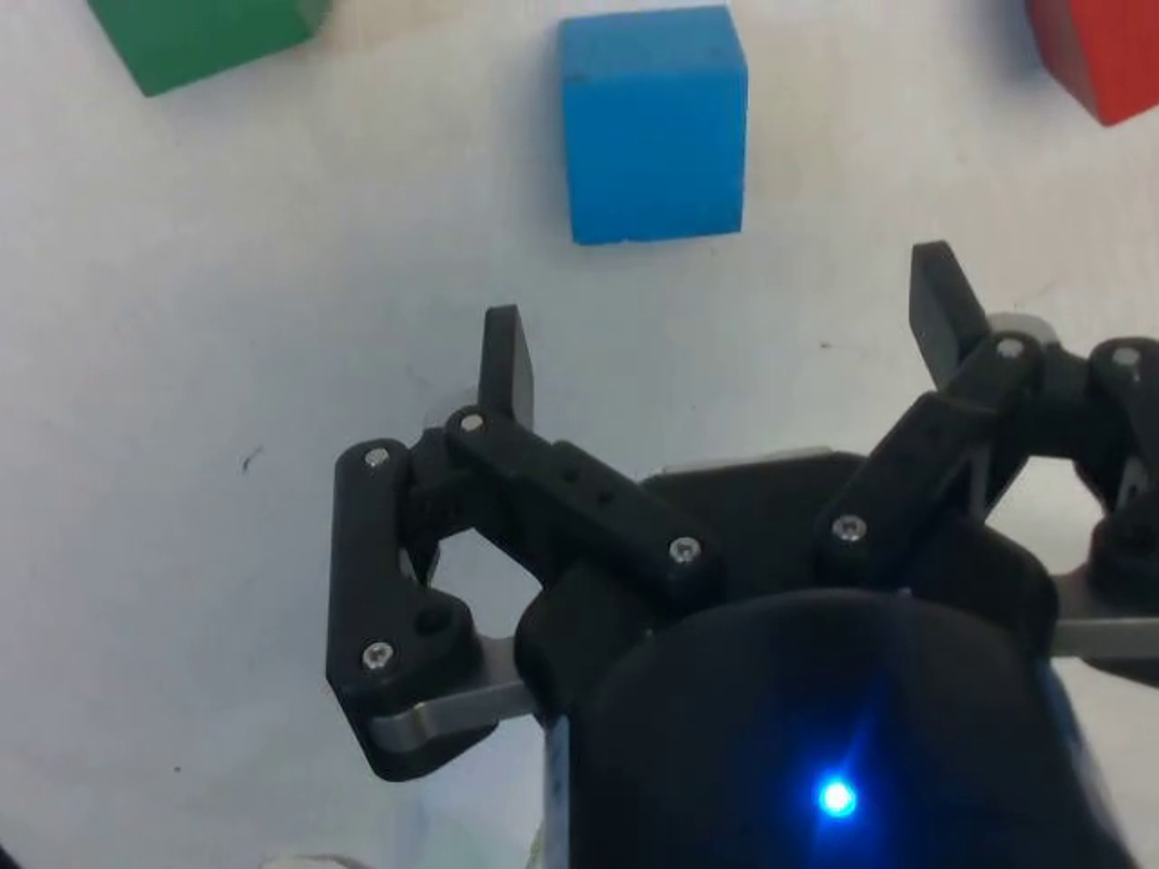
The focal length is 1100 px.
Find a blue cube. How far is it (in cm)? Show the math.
Location: (654, 80)
Opposite edges: (566, 130), (745, 119)
Span in the image = sqrt((745 - 566)**2 + (130 - 119)**2) = 179 px
Real span ~ 4.8 cm
Depth = focal length * real span / span in the image = 1100 * 4.8 / 179 = 29.5 cm
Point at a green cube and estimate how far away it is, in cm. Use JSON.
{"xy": [171, 44], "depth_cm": 28.2}
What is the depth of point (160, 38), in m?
0.281
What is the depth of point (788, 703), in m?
0.110
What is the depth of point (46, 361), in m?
0.403
